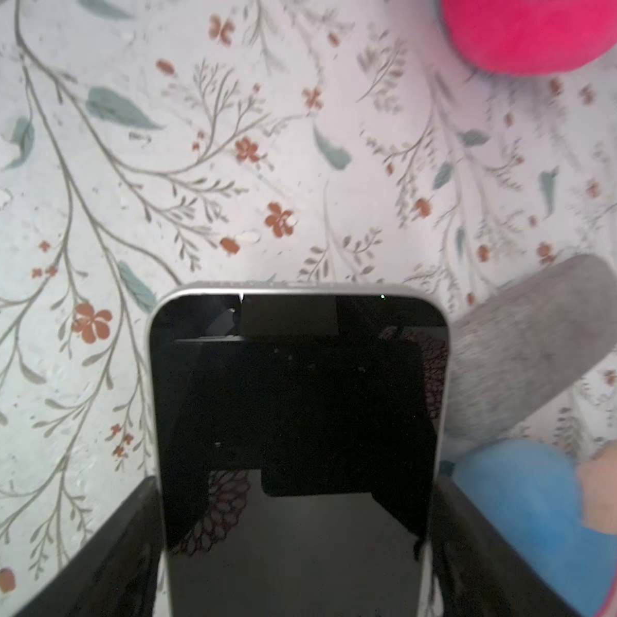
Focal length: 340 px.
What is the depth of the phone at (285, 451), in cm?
10.3
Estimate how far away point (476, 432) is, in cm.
20.7
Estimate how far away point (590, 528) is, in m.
0.160
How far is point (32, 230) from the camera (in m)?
0.141
